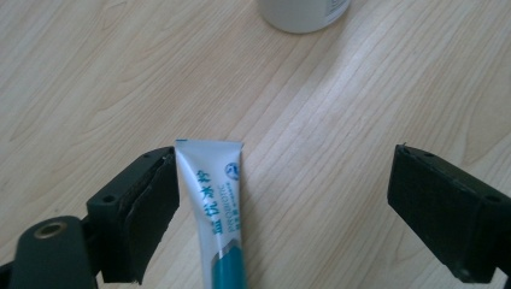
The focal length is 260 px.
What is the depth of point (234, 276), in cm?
14.1
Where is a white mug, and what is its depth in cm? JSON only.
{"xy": [299, 16], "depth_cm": 16.7}
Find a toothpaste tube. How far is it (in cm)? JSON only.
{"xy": [207, 158], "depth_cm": 16.2}
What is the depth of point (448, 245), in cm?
7.2
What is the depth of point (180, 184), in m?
0.187
